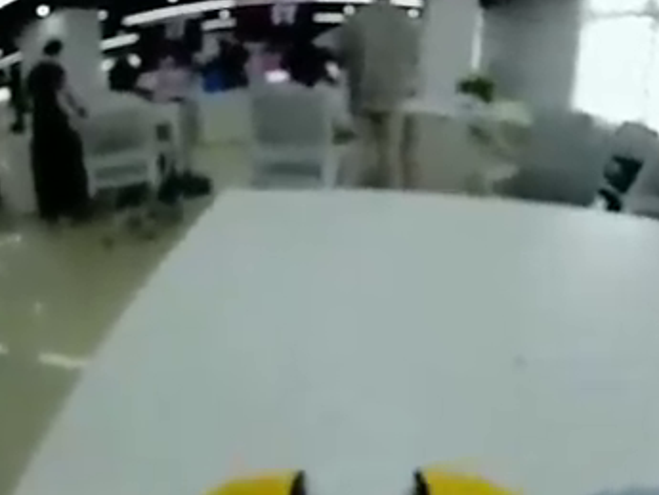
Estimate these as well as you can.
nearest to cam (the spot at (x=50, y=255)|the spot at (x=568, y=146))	The spot at (x=568, y=146)
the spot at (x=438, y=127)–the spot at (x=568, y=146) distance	1.1m
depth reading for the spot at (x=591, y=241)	0.7m
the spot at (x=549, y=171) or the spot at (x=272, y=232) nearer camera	The spot at (x=272, y=232)
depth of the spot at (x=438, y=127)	2.8m
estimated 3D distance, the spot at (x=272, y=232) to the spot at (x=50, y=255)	2.8m
